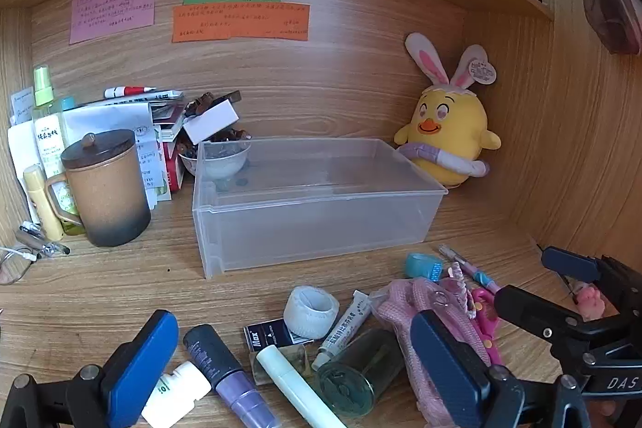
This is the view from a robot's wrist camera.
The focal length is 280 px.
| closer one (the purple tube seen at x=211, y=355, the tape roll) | The purple tube. |
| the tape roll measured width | 37 mm. |
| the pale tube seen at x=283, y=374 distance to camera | 160 mm. |
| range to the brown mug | 230 mm. |
